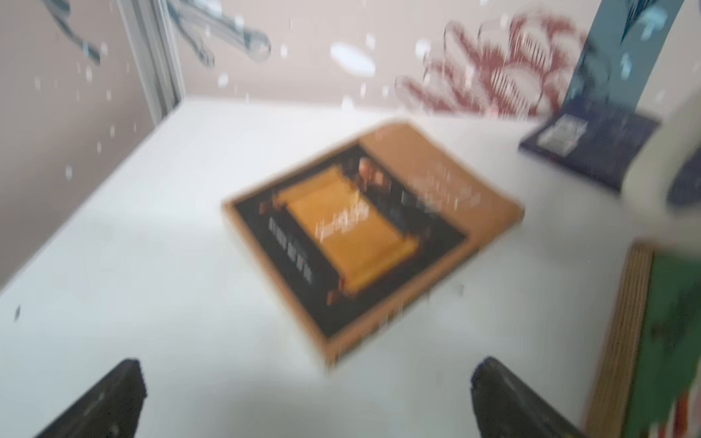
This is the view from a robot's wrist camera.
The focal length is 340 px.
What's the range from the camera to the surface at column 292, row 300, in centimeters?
About 21.7 cm.

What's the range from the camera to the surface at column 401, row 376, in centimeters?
About 20.9 cm.

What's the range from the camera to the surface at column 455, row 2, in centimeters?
About 40.3 cm.

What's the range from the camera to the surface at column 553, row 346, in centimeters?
About 23.2 cm.

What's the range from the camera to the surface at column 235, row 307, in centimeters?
About 22.7 cm.

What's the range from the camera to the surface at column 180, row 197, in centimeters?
About 29.7 cm.

